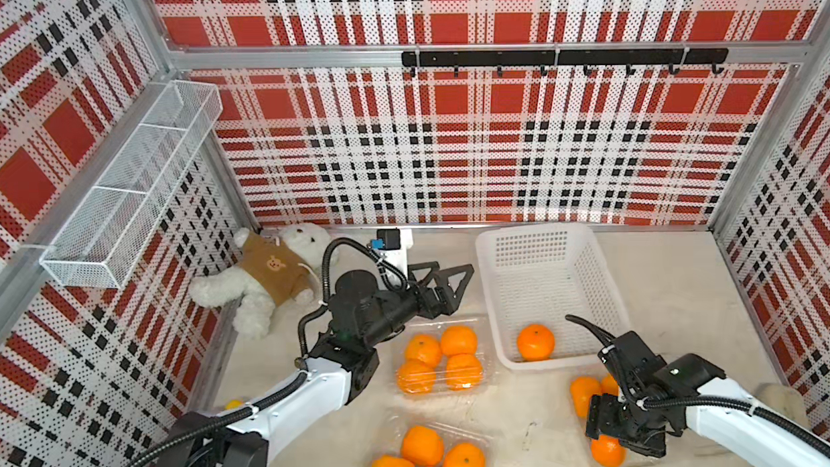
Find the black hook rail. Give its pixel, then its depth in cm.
(455, 59), 89.3 cm
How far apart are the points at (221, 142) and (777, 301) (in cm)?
125.2
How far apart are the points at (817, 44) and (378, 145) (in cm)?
86.5
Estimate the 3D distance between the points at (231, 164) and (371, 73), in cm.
40.6
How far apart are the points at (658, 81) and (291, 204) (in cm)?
88.0
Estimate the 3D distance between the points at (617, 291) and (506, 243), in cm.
26.8
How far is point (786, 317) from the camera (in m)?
1.020
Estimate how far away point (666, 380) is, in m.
0.588
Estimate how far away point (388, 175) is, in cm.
117.5
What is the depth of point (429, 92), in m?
0.995
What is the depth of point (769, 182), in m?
1.081
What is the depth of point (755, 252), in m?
1.130
